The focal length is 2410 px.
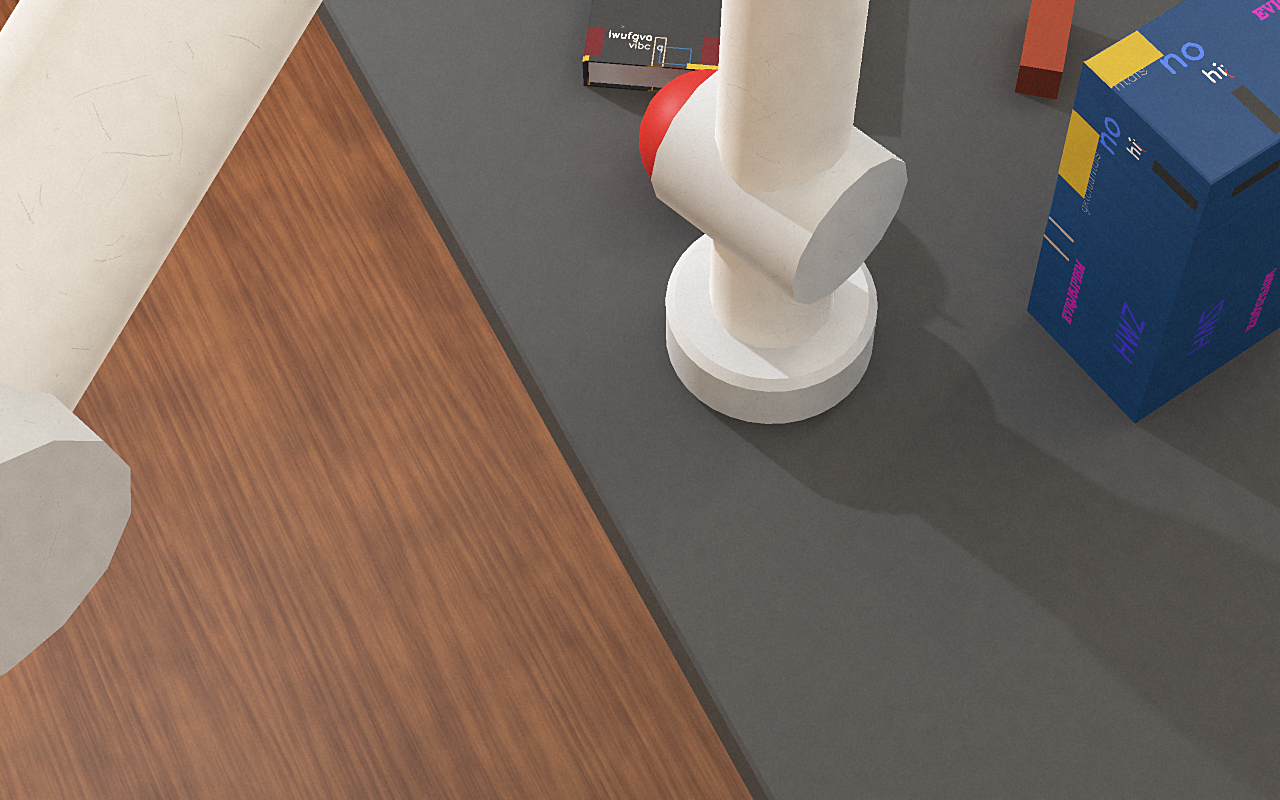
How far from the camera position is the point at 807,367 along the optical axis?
1039mm

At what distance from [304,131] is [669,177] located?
1.205m

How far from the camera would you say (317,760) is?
1.821 m

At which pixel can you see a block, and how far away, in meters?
(1045, 48), 1.147 meters

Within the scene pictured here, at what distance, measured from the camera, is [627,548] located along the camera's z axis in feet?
3.404

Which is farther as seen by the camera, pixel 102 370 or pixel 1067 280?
pixel 102 370

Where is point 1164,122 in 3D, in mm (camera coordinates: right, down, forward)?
(201, -107, 926)

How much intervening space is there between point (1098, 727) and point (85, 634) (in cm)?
108.6

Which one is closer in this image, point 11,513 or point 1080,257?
point 11,513

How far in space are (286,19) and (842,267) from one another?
1.630 ft

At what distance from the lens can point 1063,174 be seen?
3.286 feet

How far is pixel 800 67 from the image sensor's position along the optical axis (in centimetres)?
88.5

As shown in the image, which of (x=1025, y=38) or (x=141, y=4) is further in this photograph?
(x=1025, y=38)

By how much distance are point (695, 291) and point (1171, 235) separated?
0.215 meters

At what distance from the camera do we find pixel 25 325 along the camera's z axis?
499 millimetres

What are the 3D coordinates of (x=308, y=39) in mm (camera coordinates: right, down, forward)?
(-301, -327, 2186)

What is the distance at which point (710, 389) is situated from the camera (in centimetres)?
105.3

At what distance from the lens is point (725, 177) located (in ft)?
3.144
